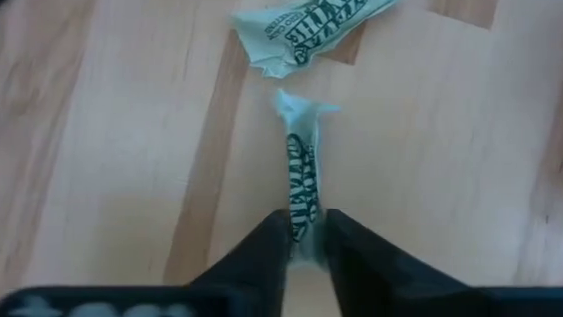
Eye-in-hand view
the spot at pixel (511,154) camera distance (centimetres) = 11.7
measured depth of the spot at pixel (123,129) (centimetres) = 10.7
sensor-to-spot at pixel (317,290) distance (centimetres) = 11.2
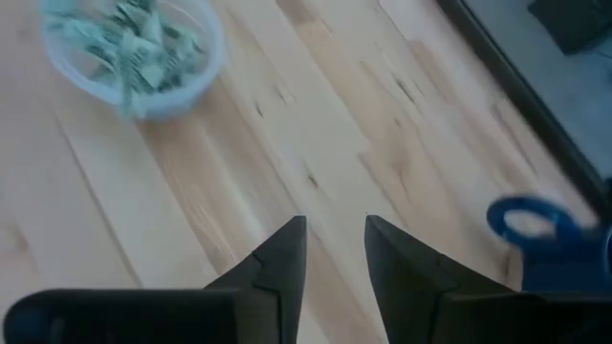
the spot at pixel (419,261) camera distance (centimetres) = 7.1
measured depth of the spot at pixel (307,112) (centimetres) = 28.9
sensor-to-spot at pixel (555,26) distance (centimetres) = 217.0
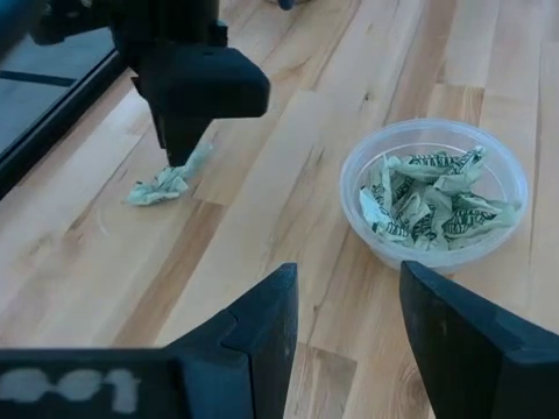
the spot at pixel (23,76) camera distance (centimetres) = 239.8
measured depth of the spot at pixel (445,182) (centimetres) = 20.7
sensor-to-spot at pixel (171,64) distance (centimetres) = 18.8
